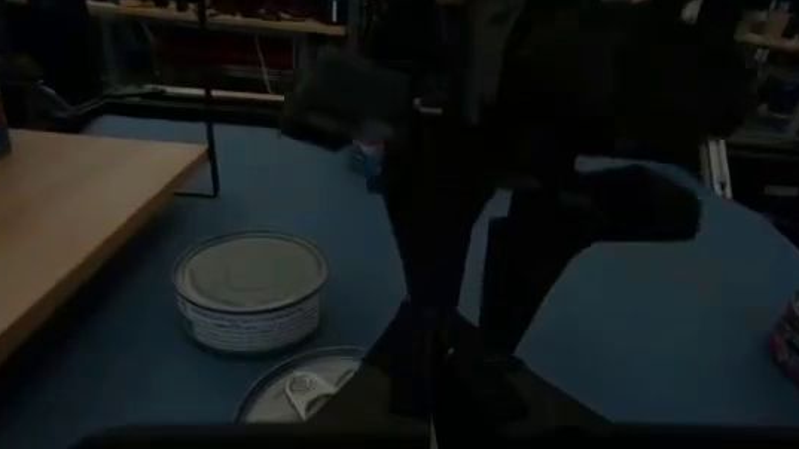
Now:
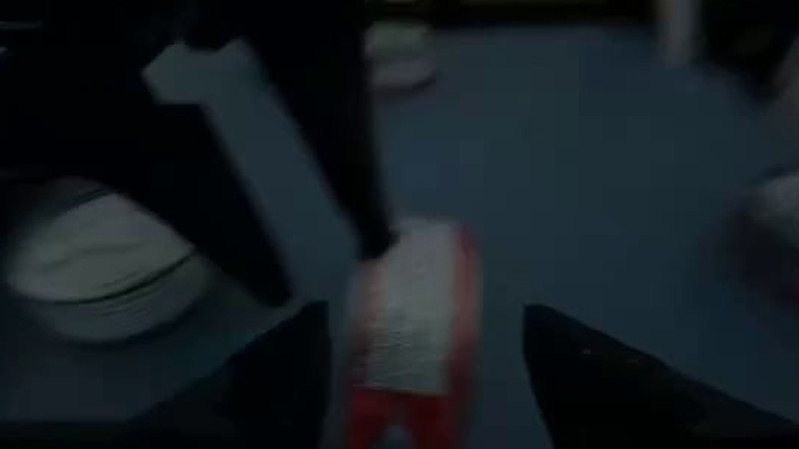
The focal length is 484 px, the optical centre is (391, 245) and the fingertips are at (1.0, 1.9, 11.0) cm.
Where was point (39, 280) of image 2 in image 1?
[195, 285]
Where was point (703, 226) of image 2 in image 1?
[748, 331]
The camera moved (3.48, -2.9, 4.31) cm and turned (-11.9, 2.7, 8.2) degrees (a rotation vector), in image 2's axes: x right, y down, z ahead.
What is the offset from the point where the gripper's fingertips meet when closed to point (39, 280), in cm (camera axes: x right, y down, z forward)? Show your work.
Match in image 1: (195, 285)
Lens distortion: small
Corrected for the turn = (195, 285) rotated by (11.9, -2.7, -8.2) degrees = (169, 214)
Shift in x = 169 − 39 = 130 px
Pixels from centre = 169 − 391 = -222 px
Depth = (focal length × move right − pixels from centre × move ahead) / shift = (484 × 3.48 − (-222) × 4.31) / 130 = (1684.32 − (-956.82)) / 130 = 2641.14 / 130 = 20.3 cm
Right of the camera ≈ -15.0 cm
Down from the camera ≈ 1.5 cm
From the fingertips = (right, down, depth) − fingertips = (-15.0, 1.5, 20.3) − (1.0, 1.9, 11.0) = (-16.0, -0.4, 9.3) cm
Between the fingers? no
